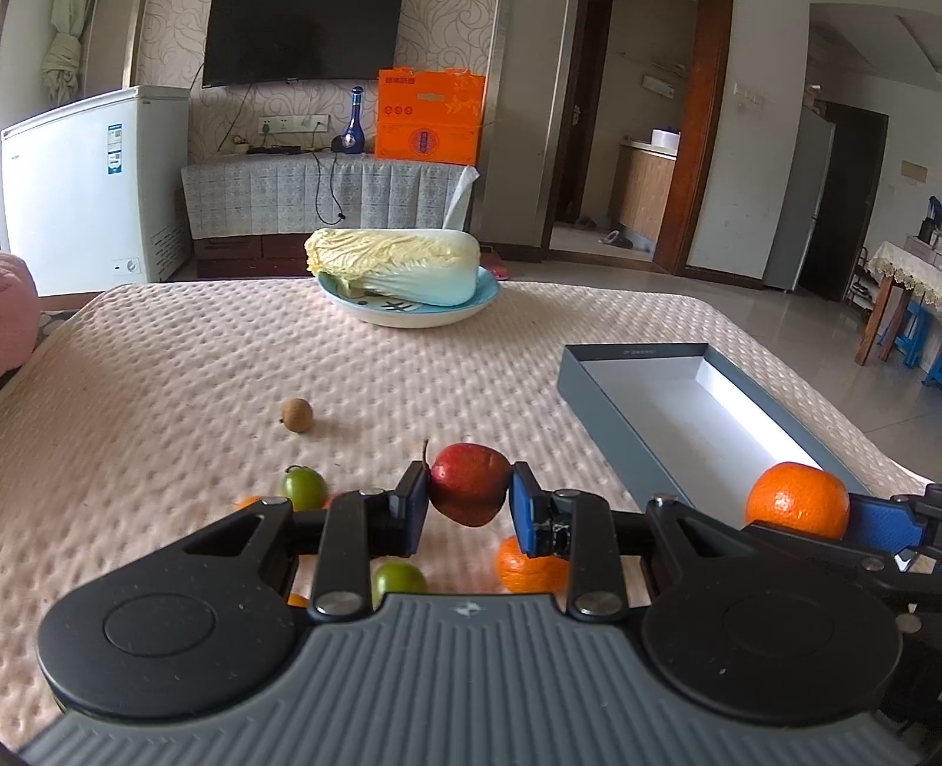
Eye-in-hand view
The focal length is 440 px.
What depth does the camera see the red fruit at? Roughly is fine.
approximately 0.14 m
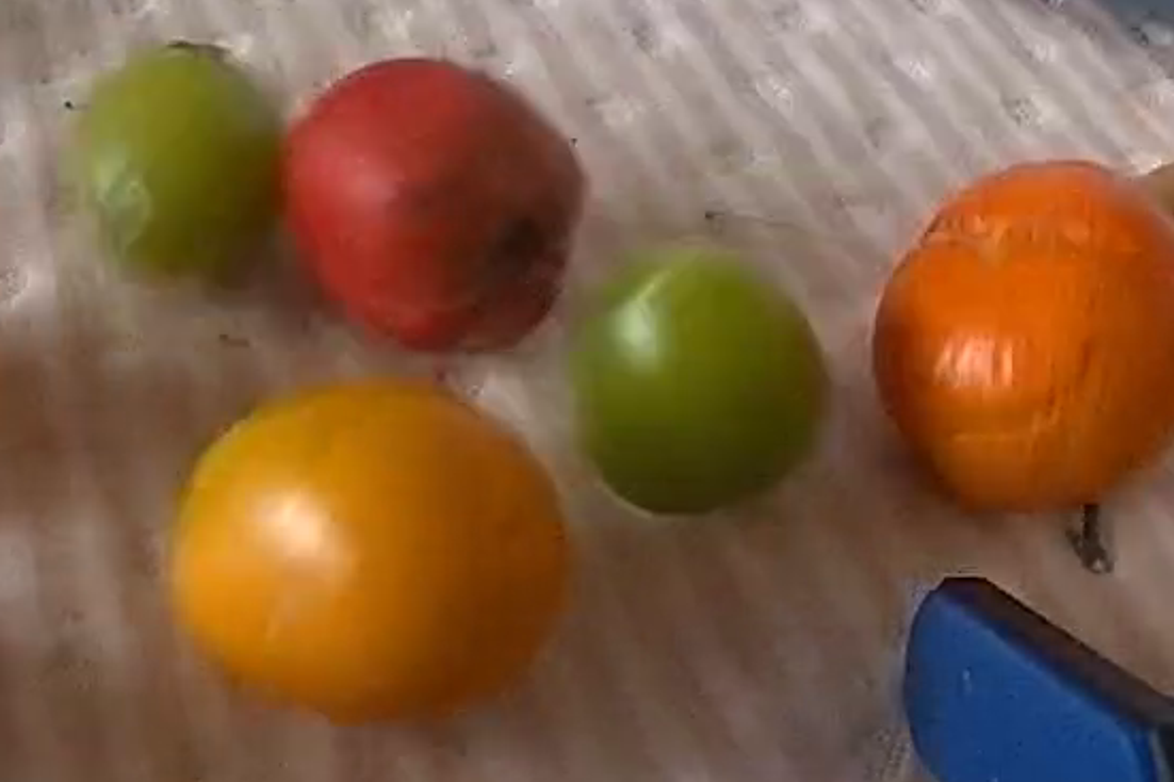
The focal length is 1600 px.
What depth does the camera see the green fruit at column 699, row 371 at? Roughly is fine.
approximately 0.15 m
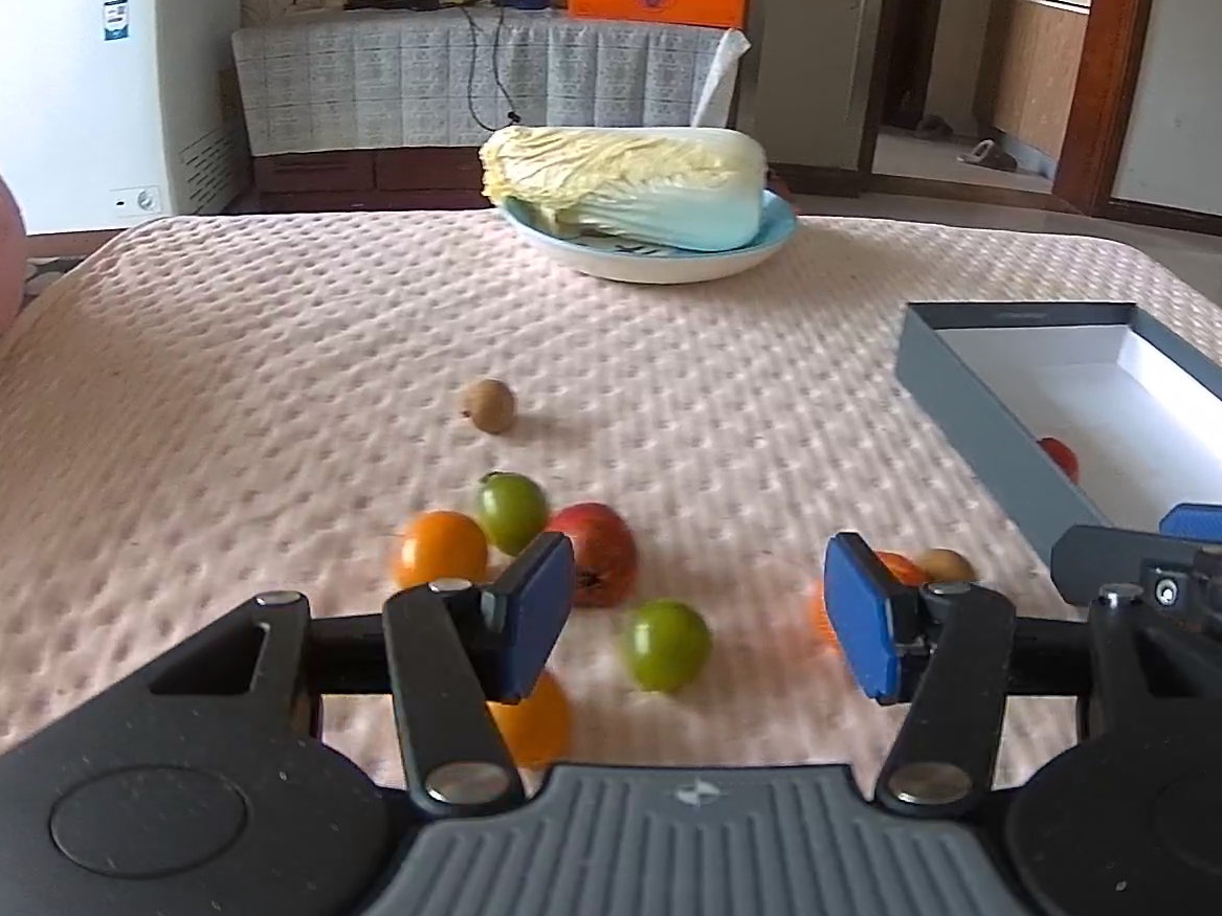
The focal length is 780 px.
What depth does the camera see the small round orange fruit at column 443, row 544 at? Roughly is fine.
approximately 0.24 m
